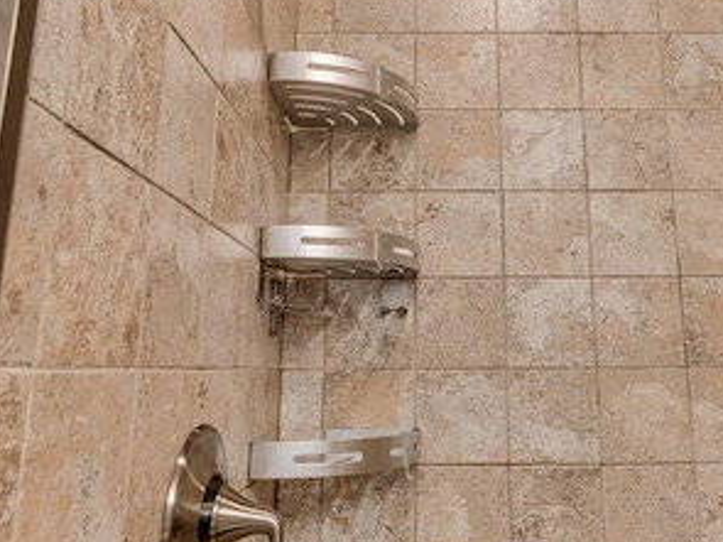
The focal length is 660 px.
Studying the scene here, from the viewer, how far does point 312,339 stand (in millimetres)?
1289

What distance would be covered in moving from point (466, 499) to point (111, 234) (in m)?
0.92

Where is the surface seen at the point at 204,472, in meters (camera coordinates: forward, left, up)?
(0.78, 0.17, -0.22)

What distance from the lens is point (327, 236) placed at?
1055 millimetres

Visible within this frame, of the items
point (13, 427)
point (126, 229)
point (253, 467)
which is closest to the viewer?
point (13, 427)

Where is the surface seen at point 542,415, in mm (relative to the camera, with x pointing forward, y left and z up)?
(1240, -346, -266)

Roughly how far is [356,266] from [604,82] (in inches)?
26.3

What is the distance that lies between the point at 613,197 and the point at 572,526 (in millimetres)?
623

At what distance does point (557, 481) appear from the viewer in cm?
123

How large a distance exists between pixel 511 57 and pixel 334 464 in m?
0.86

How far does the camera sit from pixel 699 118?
1279 millimetres

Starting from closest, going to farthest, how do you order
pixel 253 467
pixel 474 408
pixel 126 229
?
1. pixel 126 229
2. pixel 253 467
3. pixel 474 408

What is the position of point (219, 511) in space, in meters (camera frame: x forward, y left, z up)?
(0.76, 0.15, -0.25)

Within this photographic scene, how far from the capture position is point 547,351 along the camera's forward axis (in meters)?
1.25

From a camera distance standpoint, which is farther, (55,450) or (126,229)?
(126,229)

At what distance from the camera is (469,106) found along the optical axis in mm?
1319

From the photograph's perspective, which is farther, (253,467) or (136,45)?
(253,467)

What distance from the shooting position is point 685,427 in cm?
121

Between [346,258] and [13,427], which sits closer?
[13,427]

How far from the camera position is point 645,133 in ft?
4.22

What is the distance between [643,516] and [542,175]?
2.17 feet

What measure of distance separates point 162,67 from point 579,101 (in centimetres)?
94

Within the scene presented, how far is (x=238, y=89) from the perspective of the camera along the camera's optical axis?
36.4 inches
